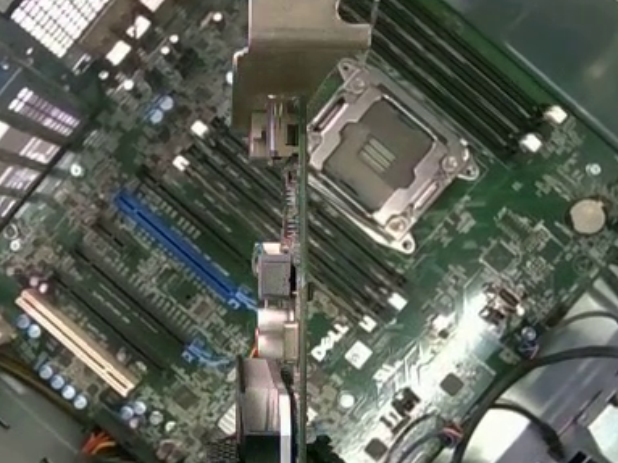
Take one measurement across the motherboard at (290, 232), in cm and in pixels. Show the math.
Actual span ~ 28.6 cm
Edge pixels: (103, 75), (479, 390)
Span in pixels = sqrt((479 - 103)**2 + (390 - 75)**2) = 491 px
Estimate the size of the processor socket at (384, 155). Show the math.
Actual span ~ 8.3 cm
Edge pixels: (326, 106), (436, 199)
Span in pixels = sqrt((436 - 326)**2 + (199 - 106)**2) = 144 px
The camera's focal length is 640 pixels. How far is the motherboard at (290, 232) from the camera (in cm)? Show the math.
Depth = focal length * actual span / span in pixels = 640 * 28.6 / 491 = 37.3 cm
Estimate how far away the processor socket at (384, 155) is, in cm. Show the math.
Depth = focal length * actual span / span in pixels = 640 * 8.3 / 144 = 36.9 cm
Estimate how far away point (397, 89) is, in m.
0.36
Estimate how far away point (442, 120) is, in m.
0.36
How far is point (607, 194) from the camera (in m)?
0.36
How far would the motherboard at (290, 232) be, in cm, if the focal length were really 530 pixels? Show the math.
Depth = focal length * actual span / span in pixels = 530 * 28.6 / 491 = 30.9 cm
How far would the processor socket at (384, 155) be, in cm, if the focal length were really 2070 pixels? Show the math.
Depth = focal length * actual span / span in pixels = 2070 * 8.3 / 144 = 119.3 cm
